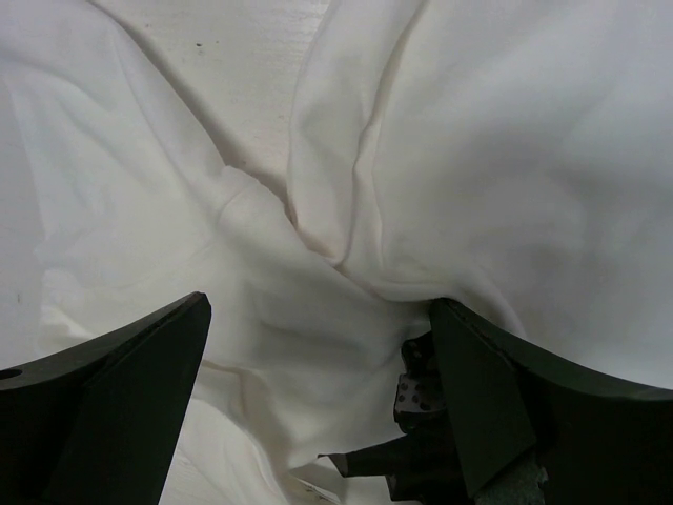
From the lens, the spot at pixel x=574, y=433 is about 0.06 m away.
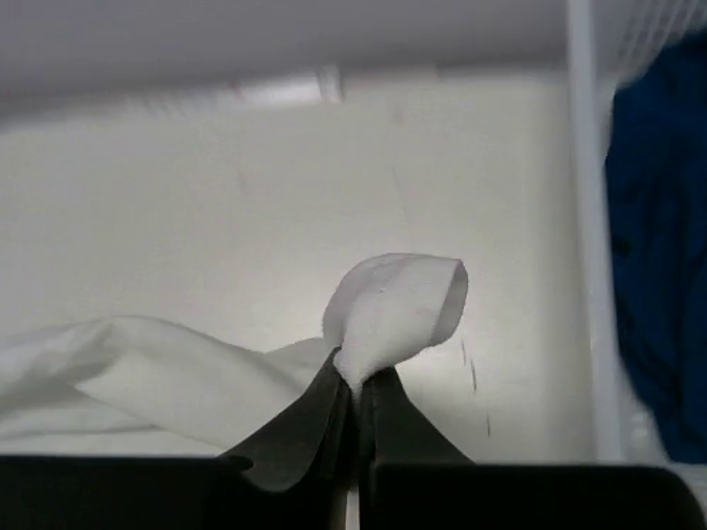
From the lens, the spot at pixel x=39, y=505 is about 0.03 m away.
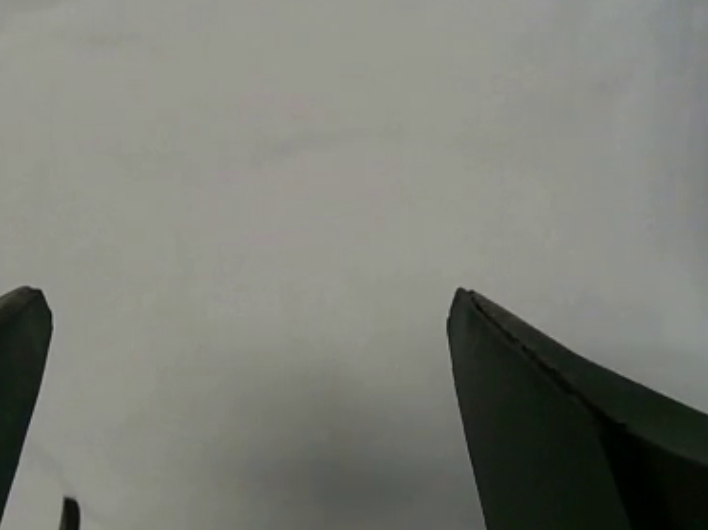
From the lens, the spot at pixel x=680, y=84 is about 0.24 m away.
